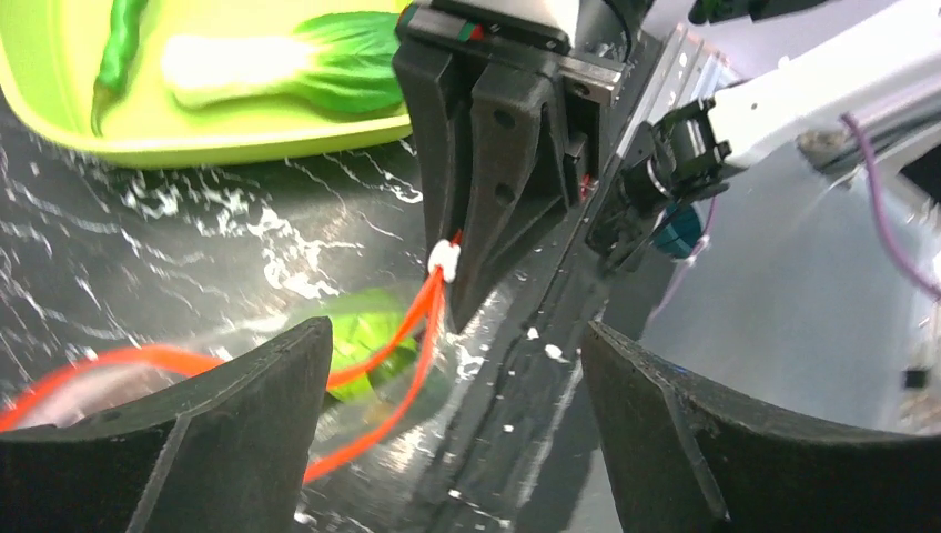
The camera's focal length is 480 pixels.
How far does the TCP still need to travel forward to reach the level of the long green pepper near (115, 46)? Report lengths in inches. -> The along-axis distance from the fingertips to the long green pepper near (115, 46) works out to 12.6 inches.
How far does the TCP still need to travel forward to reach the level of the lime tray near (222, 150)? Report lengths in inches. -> The along-axis distance from the fingertips to the lime tray near (222, 150) works out to 9.0 inches.
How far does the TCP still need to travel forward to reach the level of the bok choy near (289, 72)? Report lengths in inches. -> The along-axis distance from the fingertips to the bok choy near (289, 72) works out to 12.9 inches.
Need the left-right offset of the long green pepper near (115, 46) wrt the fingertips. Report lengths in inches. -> The left-right offset of the long green pepper near (115, 46) with respect to the end effector is 11.4 inches left.
